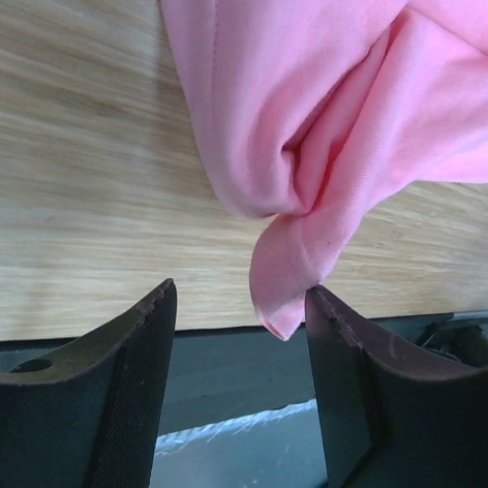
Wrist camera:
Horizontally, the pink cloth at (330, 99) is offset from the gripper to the right.
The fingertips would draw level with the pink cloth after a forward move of 56 millimeters.
